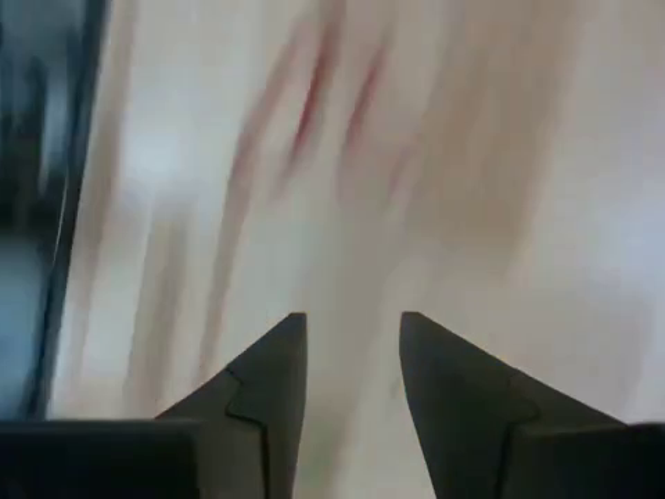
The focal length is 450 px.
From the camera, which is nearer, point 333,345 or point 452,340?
point 452,340

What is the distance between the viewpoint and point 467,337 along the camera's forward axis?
7.06 inches

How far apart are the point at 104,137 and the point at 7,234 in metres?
0.09

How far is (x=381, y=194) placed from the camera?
19.3cm

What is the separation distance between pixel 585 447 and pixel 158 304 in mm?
218

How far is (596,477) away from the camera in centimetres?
4.5

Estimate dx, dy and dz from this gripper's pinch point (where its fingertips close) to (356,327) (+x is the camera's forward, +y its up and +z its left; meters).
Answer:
(0.085, -0.014, -0.004)

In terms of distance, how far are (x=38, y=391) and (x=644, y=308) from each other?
0.31 m

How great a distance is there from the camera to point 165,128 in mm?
232

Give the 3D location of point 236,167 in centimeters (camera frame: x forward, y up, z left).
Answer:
(21.7, 4.0, 4.7)

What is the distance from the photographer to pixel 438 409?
0.08 meters

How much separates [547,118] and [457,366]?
5.19 inches

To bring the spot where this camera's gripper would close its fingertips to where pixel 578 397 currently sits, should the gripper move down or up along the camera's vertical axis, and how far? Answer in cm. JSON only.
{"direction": "down", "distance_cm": 3.4}

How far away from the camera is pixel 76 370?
248 mm

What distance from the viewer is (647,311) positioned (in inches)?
6.29

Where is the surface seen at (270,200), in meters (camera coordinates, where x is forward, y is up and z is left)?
(0.210, 0.023, 0.029)

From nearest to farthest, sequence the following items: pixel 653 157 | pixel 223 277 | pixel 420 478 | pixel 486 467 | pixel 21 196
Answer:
pixel 486 467 → pixel 653 157 → pixel 420 478 → pixel 223 277 → pixel 21 196

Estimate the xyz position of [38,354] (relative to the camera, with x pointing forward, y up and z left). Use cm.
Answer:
(25.9, -6.2, 17.6)

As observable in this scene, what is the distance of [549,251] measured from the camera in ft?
0.56

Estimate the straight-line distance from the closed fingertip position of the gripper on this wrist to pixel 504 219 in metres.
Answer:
0.10

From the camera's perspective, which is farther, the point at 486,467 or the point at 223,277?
the point at 223,277

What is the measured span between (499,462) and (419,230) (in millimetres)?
130

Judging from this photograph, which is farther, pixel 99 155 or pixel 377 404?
pixel 99 155

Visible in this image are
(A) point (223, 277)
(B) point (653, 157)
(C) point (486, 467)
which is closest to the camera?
(C) point (486, 467)

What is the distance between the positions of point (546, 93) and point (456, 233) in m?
0.06

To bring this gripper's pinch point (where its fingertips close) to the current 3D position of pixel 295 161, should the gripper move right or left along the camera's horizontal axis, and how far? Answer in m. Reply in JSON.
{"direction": "left", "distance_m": 0.023}

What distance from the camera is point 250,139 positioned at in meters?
0.21
